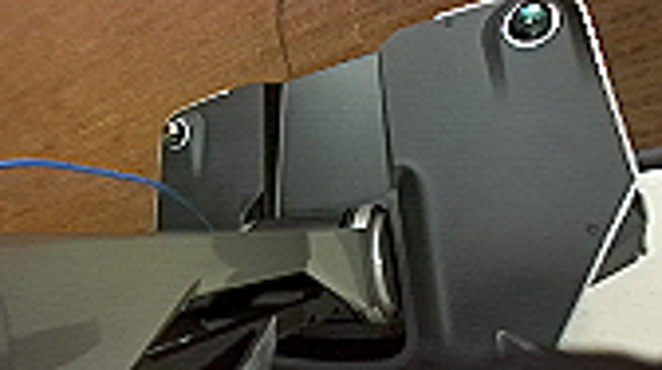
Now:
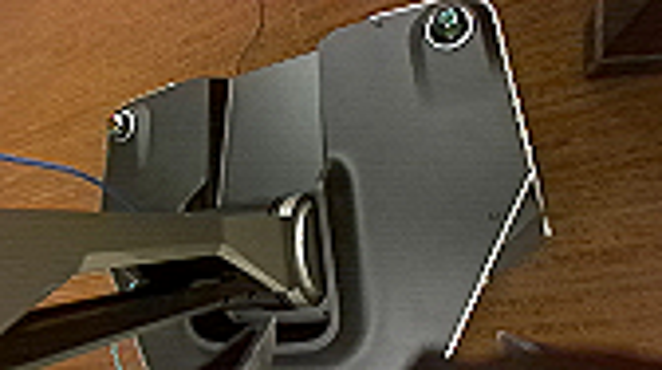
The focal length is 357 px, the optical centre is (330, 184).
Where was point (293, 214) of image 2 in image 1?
[368, 226]
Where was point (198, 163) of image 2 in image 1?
[256, 171]
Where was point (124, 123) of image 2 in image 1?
[178, 131]
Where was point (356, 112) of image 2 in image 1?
[426, 117]
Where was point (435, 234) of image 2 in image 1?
[522, 249]
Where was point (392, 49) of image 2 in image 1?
[464, 49]
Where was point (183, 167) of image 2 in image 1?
[239, 175]
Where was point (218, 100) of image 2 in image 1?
[273, 106]
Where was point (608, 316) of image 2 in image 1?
out of view
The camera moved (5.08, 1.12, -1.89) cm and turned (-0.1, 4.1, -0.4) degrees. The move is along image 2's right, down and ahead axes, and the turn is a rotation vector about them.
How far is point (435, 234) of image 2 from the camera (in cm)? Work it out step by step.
Match in image 1: (522, 249)
Lens distortion: small
Corrected for the turn = (522, 249) rotated by (0.1, -4.1, 0.4) degrees = (490, 247)
Disparity in x = 490 - 435 = 55 px
Pixels from centre = 490 - 330 = 160 px
Depth = (focal length * move right - pixels from centre * move ahead) / disparity = (357 * 5.08 - 160 * (-1.89)) / 55 = (1813.56 - (-302.4)) / 55 = 2115.96 / 55 = 38.5 cm
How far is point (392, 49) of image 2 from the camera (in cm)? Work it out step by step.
Match in image 1: (464, 49)
Lens distortion: small
Corrected for the turn = (464, 49) rotated by (0.1, -4.1, 0.4) degrees = (437, 52)
Disparity in x = 437 - 392 = 45 px
Pixels from centre = 437 - 330 = 107 px
Depth = (focal length * move right - pixels from centre * move ahead) / disparity = (357 * 5.08 - 107 * (-1.89)) / 45 = (1813.56 - (-202.23)) / 45 = 2015.79 / 45 = 44.8 cm
